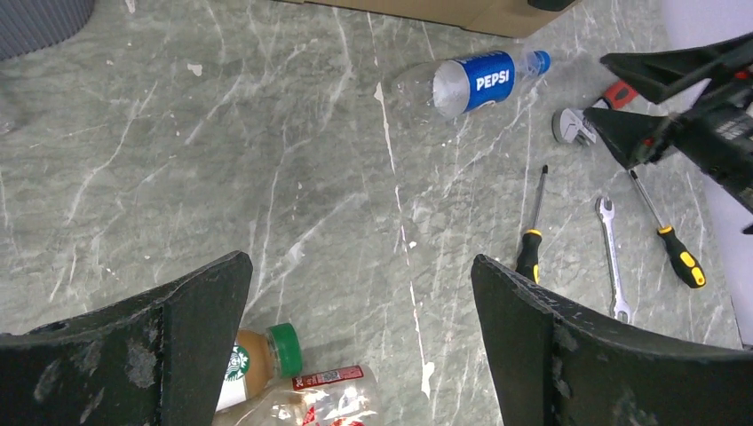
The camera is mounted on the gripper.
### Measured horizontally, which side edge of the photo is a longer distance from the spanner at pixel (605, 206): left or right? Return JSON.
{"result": "left"}

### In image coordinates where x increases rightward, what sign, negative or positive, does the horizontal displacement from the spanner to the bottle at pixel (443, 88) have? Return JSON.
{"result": "negative"}

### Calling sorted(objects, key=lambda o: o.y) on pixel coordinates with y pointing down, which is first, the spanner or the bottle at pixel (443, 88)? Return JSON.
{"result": "the bottle"}

